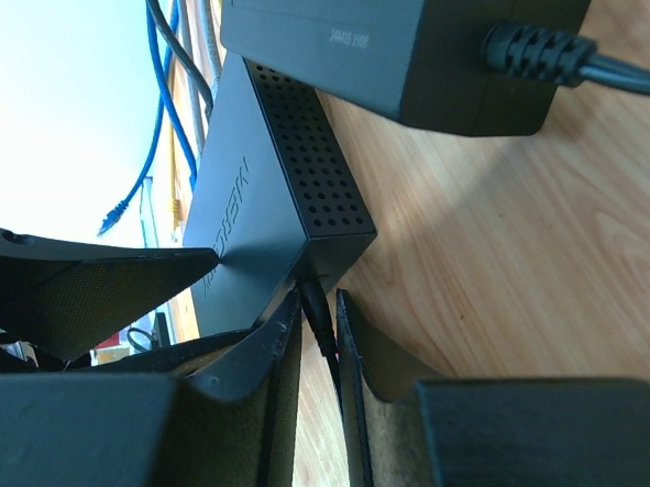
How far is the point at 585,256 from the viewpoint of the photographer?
0.254 feet

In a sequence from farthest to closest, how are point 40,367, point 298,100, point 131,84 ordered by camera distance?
point 131,84 → point 40,367 → point 298,100

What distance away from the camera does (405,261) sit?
0.404 feet

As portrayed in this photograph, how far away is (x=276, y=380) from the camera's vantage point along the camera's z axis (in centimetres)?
7.1

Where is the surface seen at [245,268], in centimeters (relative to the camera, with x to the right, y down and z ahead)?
(-3.2, 1.0, 17.0)

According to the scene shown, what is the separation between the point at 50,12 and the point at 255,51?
0.414m

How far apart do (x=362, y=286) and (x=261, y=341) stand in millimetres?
56

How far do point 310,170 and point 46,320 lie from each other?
0.388 feet

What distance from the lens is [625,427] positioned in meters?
0.032

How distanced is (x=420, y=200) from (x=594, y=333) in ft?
0.173

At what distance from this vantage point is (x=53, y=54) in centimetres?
43.3

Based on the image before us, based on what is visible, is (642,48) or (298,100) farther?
(298,100)

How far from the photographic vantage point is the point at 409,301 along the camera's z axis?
12.2cm

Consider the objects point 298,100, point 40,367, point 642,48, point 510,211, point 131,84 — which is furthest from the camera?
point 131,84

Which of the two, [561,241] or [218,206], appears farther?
[218,206]

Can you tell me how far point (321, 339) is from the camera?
14.0cm

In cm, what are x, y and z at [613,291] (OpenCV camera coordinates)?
(5.0, 0.8, 7.4)

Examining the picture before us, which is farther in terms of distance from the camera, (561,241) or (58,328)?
(58,328)

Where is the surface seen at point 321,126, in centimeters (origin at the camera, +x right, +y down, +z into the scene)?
(-0.1, -4.1, 15.1)

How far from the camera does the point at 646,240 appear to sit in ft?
0.225

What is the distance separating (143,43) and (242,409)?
1.660ft

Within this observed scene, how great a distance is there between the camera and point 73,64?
0.448 m
